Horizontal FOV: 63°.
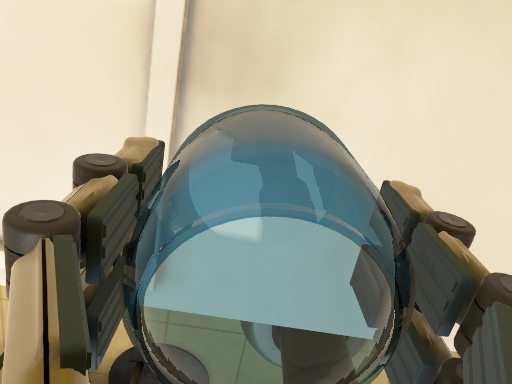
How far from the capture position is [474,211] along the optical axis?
356 millimetres

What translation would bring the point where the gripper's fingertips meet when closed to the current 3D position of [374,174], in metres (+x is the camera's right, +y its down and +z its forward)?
(0.094, -0.030, 0.194)

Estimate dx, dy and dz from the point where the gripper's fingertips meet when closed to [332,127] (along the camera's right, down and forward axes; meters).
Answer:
(0.057, -0.066, 0.178)

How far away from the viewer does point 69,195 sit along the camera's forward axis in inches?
4.26

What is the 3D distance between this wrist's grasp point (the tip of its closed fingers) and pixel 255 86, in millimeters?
191

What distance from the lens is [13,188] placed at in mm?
346

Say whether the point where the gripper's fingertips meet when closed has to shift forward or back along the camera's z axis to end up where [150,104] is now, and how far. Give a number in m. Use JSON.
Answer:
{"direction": "forward", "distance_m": 0.156}

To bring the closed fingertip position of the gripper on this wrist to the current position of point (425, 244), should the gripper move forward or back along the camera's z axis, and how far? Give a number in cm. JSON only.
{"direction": "back", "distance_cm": 3.1}

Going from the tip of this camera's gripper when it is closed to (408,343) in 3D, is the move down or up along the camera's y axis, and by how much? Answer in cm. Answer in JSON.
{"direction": "down", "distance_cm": 2.8}

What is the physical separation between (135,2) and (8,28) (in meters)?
0.094

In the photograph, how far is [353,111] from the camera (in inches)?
12.65

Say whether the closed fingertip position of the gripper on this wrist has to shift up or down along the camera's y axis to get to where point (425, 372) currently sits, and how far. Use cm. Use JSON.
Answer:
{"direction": "down", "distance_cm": 3.3}

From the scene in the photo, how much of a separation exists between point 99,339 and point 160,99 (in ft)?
0.732

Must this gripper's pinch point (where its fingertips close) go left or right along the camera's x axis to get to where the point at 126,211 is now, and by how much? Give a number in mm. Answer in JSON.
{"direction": "left", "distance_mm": 38}

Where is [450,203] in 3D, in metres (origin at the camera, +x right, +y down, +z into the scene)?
(0.165, 0.010, 0.353)

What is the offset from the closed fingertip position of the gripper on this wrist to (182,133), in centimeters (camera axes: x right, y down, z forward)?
(-6.1, -6.2, 18.0)

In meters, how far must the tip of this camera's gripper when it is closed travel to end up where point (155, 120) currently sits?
0.191

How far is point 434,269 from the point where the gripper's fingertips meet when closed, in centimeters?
5.8

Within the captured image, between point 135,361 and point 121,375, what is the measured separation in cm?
9.9

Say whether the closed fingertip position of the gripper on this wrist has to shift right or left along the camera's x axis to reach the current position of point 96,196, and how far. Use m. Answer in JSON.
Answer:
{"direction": "left", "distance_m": 0.043}
